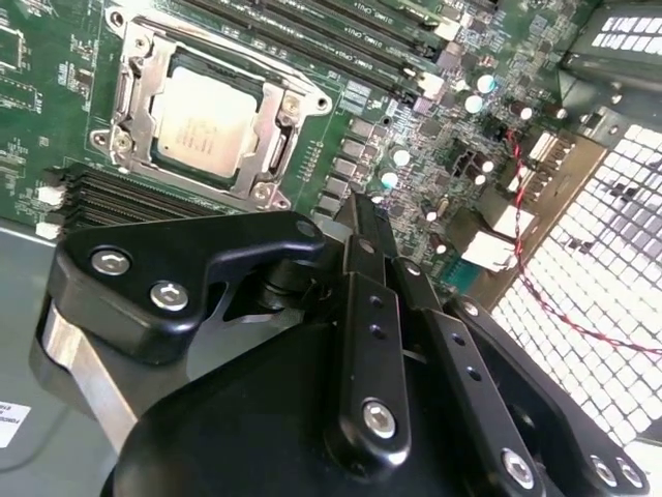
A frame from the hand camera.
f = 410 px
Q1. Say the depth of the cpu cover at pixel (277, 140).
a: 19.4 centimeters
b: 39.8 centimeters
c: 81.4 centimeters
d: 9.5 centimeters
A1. a

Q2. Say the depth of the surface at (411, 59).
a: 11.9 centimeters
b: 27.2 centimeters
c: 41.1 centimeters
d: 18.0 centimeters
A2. d

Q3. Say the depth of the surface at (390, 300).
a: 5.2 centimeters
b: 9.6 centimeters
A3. b

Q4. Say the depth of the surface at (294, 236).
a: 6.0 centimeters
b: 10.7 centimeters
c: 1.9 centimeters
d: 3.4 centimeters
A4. b

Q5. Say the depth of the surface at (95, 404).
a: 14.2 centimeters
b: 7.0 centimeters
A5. b

